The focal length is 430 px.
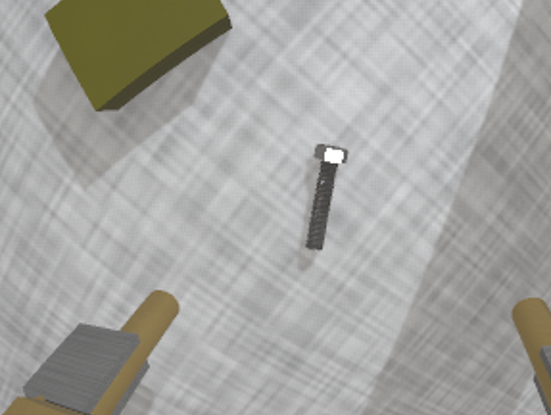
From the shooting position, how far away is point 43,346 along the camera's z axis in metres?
0.20

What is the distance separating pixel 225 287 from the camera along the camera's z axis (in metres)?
0.20

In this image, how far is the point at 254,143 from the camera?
181mm

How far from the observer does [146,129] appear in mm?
177

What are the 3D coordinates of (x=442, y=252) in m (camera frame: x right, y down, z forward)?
(0.082, 0.023, 0.198)

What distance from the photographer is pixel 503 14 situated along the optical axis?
0.562 feet

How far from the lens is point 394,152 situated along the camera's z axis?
7.28 inches

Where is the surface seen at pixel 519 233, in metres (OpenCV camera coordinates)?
(0.128, 0.016, 0.199)

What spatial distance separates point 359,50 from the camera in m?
0.17

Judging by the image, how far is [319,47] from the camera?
6.80 inches

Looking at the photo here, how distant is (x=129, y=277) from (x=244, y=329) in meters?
0.06

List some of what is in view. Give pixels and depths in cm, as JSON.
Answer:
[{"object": "block", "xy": [137, 20], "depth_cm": 14.1}, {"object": "bolt", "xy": [323, 193], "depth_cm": 17.8}]
